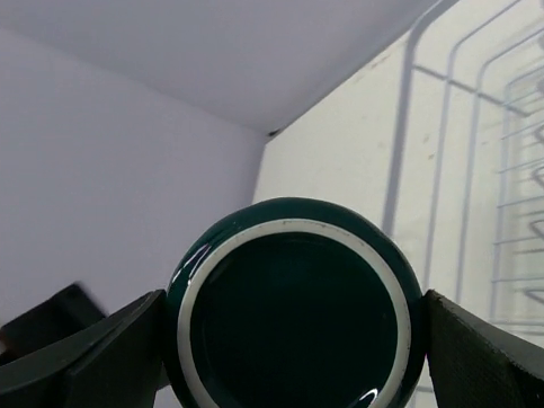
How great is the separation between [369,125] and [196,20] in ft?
1.132

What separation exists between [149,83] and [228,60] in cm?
22.5

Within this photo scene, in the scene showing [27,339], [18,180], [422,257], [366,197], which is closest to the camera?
[27,339]

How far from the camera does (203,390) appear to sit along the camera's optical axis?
0.124 m

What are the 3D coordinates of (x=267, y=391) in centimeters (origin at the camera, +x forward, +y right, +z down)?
(12.5, -0.1, 5.4)

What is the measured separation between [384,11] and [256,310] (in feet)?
1.979

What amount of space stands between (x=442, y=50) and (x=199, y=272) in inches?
18.43

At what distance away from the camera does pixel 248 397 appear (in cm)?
12.5

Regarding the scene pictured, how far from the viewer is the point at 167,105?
3.223 ft

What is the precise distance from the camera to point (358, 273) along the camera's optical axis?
0.125m

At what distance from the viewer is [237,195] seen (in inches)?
39.98

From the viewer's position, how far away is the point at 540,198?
1.055ft

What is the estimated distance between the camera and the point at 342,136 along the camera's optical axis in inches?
26.19

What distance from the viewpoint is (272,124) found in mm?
1011

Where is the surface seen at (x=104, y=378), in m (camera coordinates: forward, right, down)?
(0.094, -0.036, 0.037)

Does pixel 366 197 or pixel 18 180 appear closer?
pixel 366 197

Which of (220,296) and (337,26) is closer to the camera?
(220,296)

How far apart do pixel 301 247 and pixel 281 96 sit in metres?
0.803

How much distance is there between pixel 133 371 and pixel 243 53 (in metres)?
0.748

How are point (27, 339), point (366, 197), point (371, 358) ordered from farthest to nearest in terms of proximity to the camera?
1. point (366, 197)
2. point (27, 339)
3. point (371, 358)

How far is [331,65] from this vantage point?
768 mm

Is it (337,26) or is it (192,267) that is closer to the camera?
(192,267)

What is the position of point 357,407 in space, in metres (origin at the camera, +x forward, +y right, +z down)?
(0.122, 0.024, 0.058)
